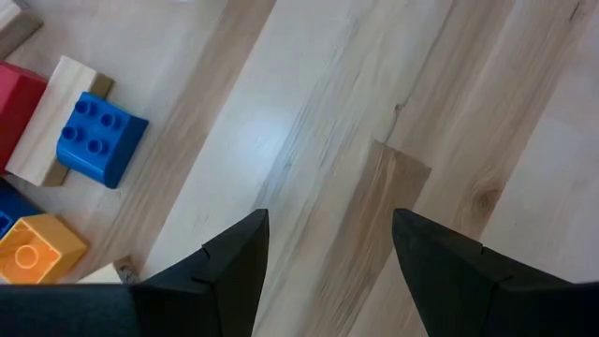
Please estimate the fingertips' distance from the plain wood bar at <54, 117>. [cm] 17.5cm
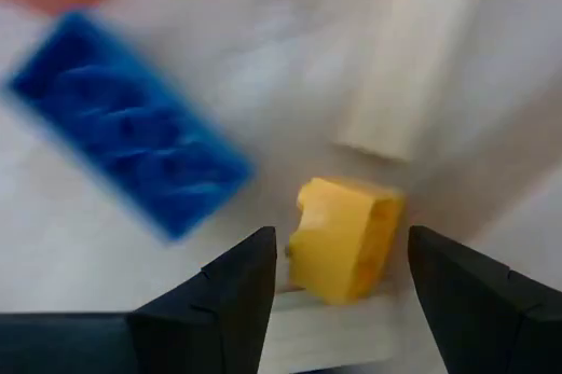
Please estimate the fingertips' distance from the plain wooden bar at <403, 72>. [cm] 5.7cm
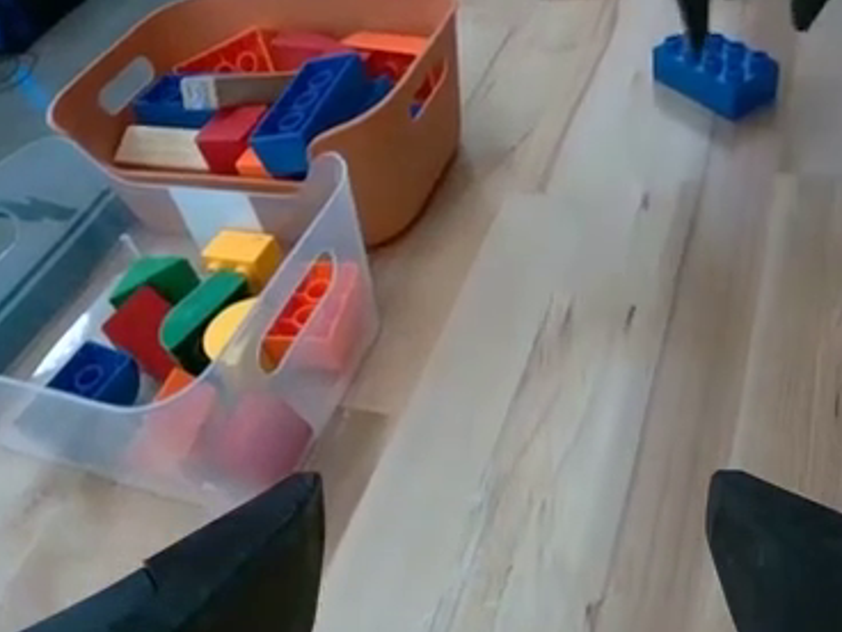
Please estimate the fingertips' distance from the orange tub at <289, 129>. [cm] 27.2cm
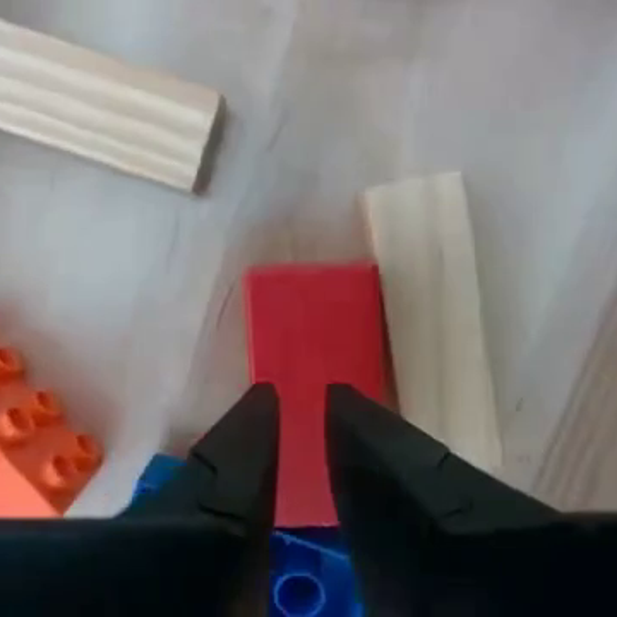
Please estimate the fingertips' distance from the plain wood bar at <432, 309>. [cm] 5.0cm
